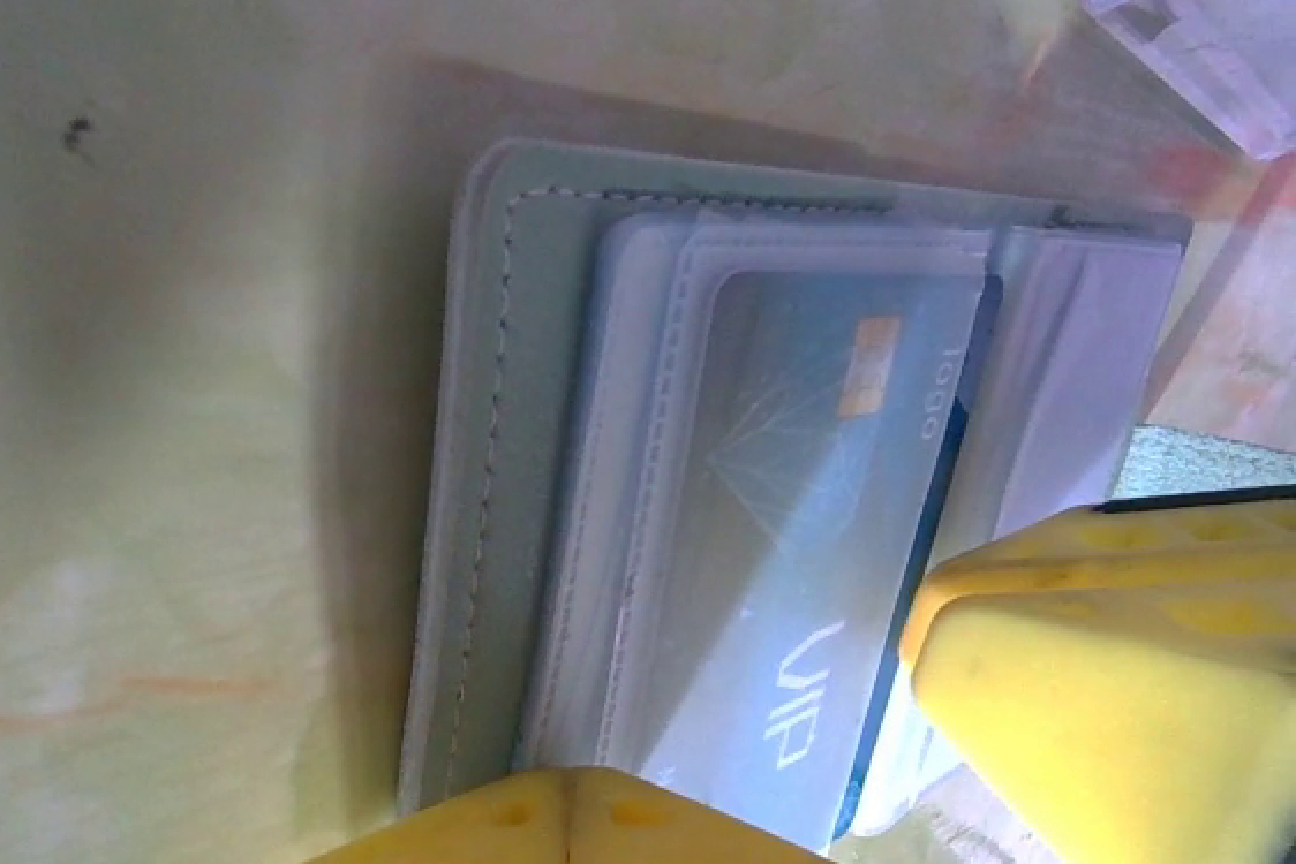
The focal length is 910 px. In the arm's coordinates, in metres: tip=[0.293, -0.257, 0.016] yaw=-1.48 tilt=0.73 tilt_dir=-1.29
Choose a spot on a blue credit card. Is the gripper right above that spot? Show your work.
Blue credit card: at (812, 524)
Where the gripper would land: (568, 759)
Offset right in the image: about 0.033 m
Offset up in the image: about 0.019 m
Image right, in the arm's axes = (cos(yaw), sin(yaw)) = (cos(-1.48), sin(-1.48)) = (0.091, -0.996)
Image up, in the arm's axes = (-sin(yaw), cos(yaw)) = (0.996, 0.091)
Move = offset right * image right + offset up * image up = 0.033 * (0.091, -0.996) + 0.019 * (0.996, 0.091) = (0.022, -0.031) m
Goal = tip + move = (0.293, -0.257) + (0.022, -0.031) = (0.315, -0.288) m
Length of the move = sqrt(0.022^2 + (-0.031)^2) = 0.038 m
Lined up (within 0.02 m)? 0.038 >= 0.02, so no
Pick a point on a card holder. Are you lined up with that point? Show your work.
Card holder: at (513, 455)
Where the gripper would land: (568, 759)
Offset right in the image: about -0.008 m
Offset up in the image: about 0.036 m
Image right, in the arm's axes = (cos(yaw), sin(yaw)) = (cos(-1.48), sin(-1.48)) = (0.091, -0.996)
Image up, in the arm's axes = (-sin(yaw), cos(yaw)) = (0.996, 0.091)
Move = offset right * image right + offset up * image up = -0.008 * (0.091, -0.996) + 0.036 * (0.996, 0.091) = (0.035, 0.011) m
Goal = tip + move = (0.293, -0.257) + (0.035, 0.011) = (0.328, -0.246) m
Length of the move = sqrt(0.035^2 + 0.011^2) = 0.037 m
Lined up (within 0.02 m)? 0.037 >= 0.02, so no
